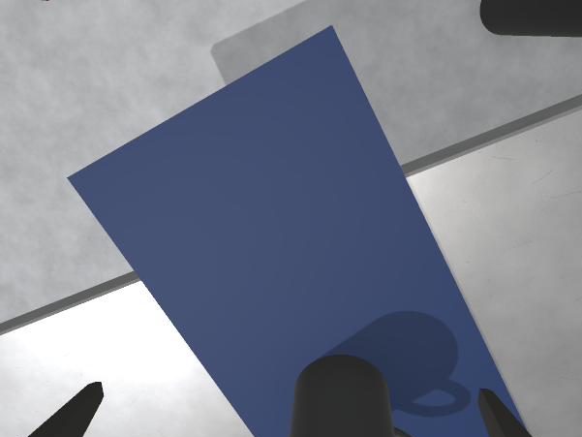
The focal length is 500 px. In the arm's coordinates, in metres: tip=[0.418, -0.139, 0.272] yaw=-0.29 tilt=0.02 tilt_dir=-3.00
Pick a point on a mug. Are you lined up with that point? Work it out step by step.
Mug: at (345, 417)
Where the gripper would land: (317, 173)
Error right in the picture ≈ 0.019 m
Error up in the picture ≈ -0.140 m
Picture right, in the arm's axes = (cos(yaw), sin(yaw)) = (cos(-0.29), sin(-0.29)) = (0.958, -0.286)
Picture up, in the arm's axes = (-sin(yaw), cos(yaw)) = (0.286, 0.958)
Move = error right * picture right + error up * picture up = 0.019 * (0.958, -0.286) + (-0.140) * (0.286, 0.958) = (-0.022, -0.140) m
Goal = tip + move = (0.418, -0.139) + (-0.022, -0.140) = (0.396, -0.279) m
Distance to move = sqrt((-0.022)^2 + (-0.140)^2) = 0.142 m
Lined up (within 0.02 m)? 0.142 >= 0.02, so no
